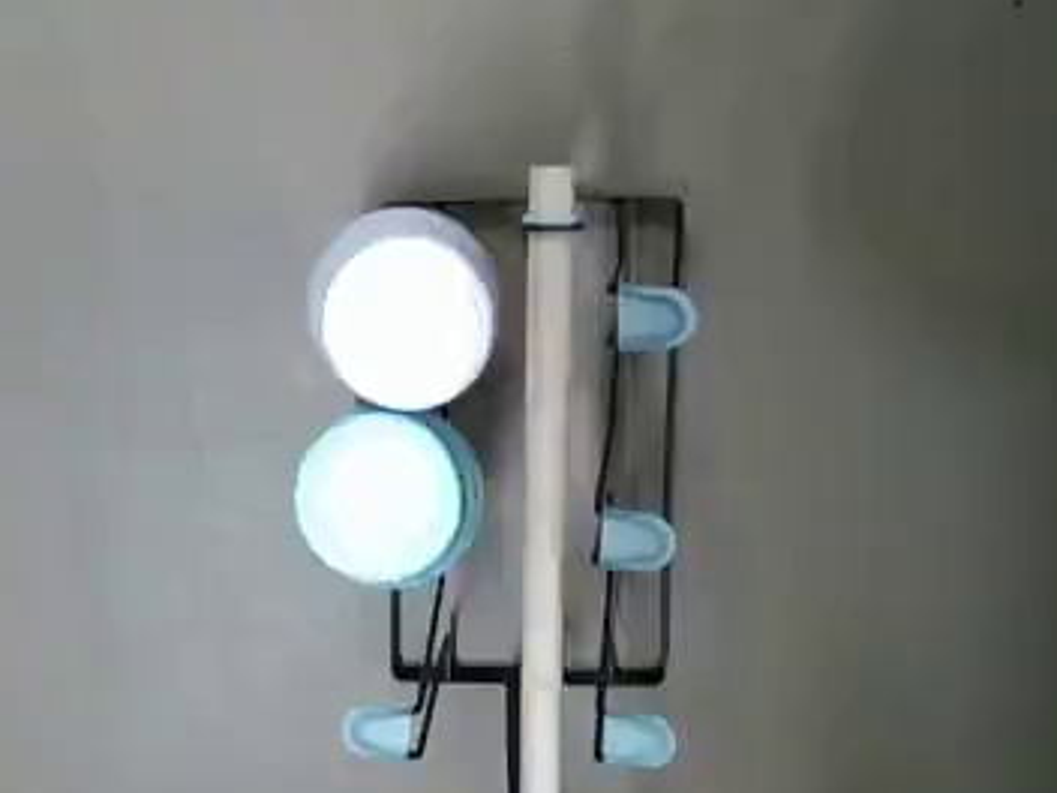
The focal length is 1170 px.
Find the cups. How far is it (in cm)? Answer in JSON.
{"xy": [385, 503], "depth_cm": 39.3}
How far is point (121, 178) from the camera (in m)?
0.534
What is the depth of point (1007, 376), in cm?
52.4
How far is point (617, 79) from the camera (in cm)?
50.9
